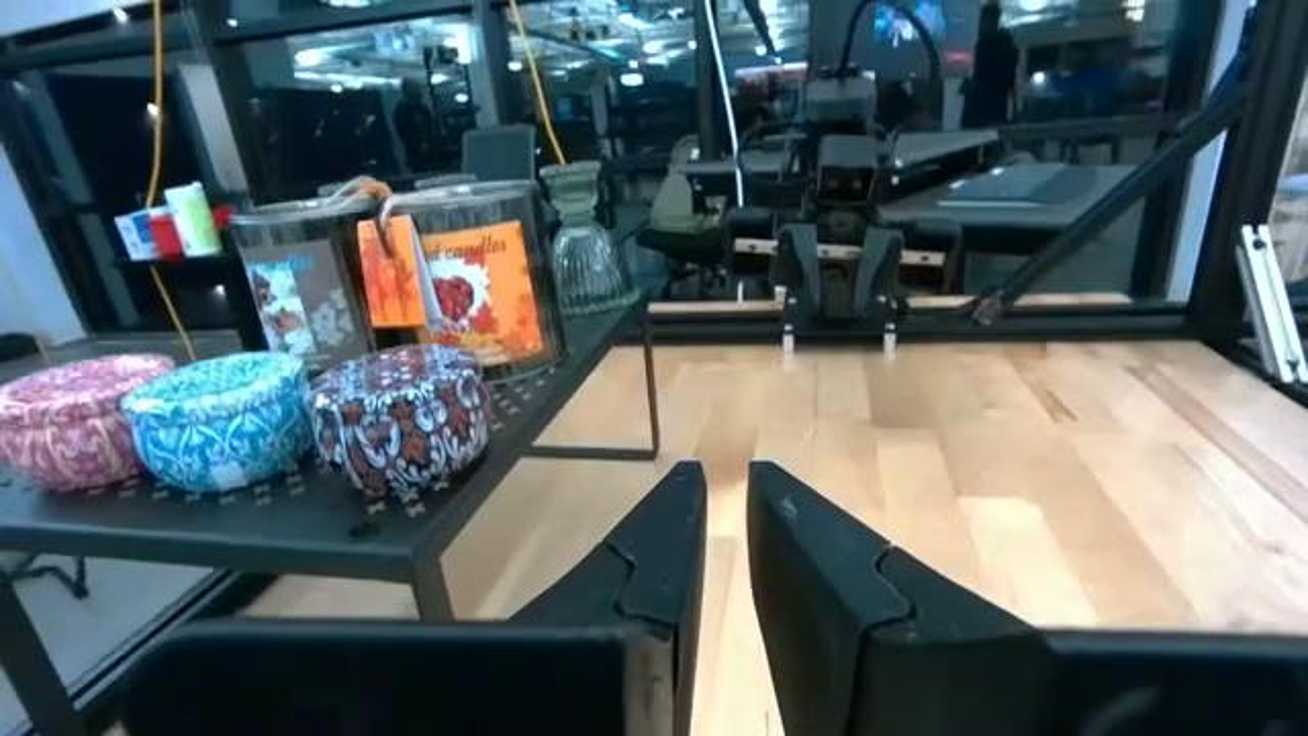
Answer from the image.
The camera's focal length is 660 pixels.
Vertical direction of the orange tag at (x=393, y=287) from the blue patterned round tin at (x=219, y=416) in the frame: up
With the purple patterned round tin at (x=401, y=399) as the reference, the pink patterned round tin at (x=66, y=432) lies to the left in the picture.
The pink patterned round tin at (x=66, y=432), compared to the orange tag, appears on the left side in the image.
